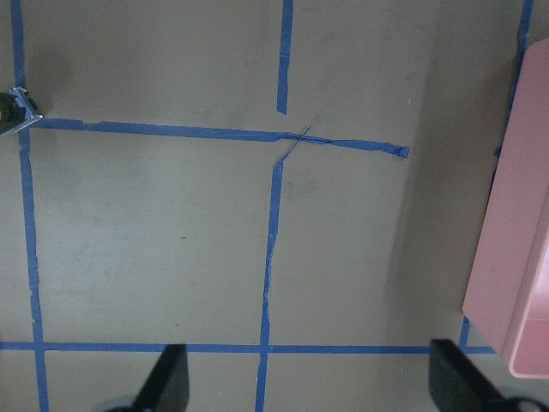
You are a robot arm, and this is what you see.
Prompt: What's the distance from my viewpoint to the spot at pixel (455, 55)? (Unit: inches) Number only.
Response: 15.5

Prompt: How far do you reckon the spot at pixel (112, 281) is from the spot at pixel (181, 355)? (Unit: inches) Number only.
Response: 12.3

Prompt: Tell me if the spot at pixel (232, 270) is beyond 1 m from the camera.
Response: no

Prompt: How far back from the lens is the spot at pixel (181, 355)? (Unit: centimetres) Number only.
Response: 13.7

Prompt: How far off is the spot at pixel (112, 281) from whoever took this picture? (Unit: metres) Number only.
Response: 0.416

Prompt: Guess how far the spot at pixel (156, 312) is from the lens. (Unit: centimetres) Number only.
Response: 42.8

